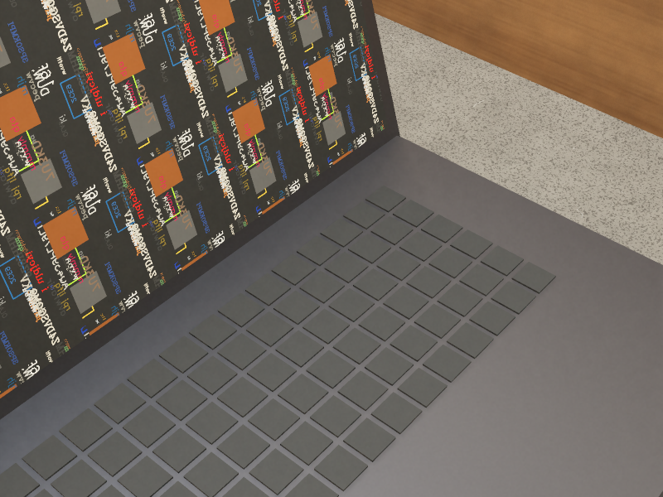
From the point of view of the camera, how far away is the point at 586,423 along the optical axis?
0.42 metres

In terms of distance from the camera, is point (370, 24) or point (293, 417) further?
point (370, 24)

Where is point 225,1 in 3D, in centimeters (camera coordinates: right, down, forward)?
(-5.1, -11.9, 46.2)

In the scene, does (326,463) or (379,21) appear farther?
(379,21)

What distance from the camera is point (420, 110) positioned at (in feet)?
2.03

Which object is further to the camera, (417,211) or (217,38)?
(417,211)

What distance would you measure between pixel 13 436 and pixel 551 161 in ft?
1.13

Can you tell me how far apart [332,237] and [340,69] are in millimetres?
96

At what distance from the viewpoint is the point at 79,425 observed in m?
0.41

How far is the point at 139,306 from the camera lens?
461 mm

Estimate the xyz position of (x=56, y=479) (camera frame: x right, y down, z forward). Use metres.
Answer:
(-0.112, 0.094, 0.394)

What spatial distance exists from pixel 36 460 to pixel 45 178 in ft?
0.39

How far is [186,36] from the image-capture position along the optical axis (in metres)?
0.45

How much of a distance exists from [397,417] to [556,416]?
0.07m

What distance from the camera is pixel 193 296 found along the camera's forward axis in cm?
47.5

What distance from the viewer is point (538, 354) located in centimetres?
45.0

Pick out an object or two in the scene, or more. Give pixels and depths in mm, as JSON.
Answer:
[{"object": "laptop", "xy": [289, 277], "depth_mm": 484}]

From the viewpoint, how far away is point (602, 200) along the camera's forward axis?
55.5 cm
